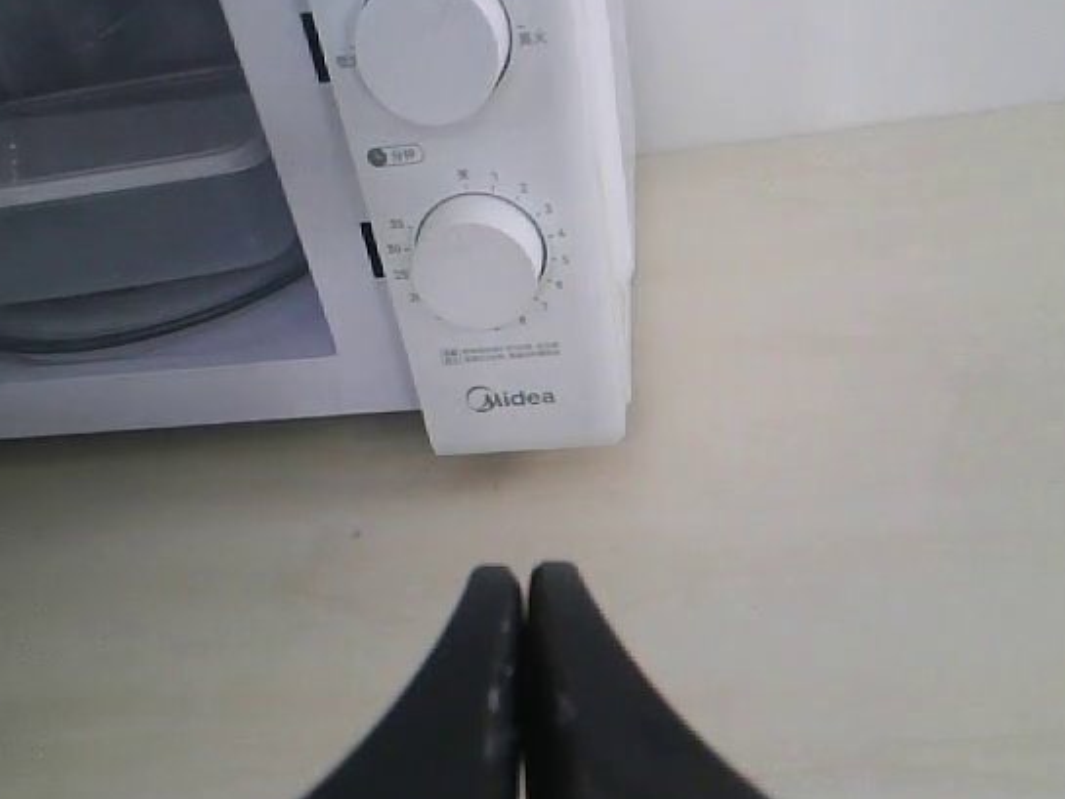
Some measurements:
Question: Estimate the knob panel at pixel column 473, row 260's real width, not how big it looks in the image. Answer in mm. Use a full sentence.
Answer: The true width of the knob panel at pixel column 473, row 260 is 44 millimetres.

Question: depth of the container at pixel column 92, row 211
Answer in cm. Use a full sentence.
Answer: Relative to the camera, the container at pixel column 92, row 211 sits at a depth of 47.3 centimetres.

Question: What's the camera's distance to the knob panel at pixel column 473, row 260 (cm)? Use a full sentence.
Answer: The knob panel at pixel column 473, row 260 lies at roughly 32.6 centimetres from the camera.

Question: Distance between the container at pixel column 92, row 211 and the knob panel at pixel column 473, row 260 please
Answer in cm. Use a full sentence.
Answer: The vector from the container at pixel column 92, row 211 to the knob panel at pixel column 473, row 260 has a length of 24.7 centimetres.

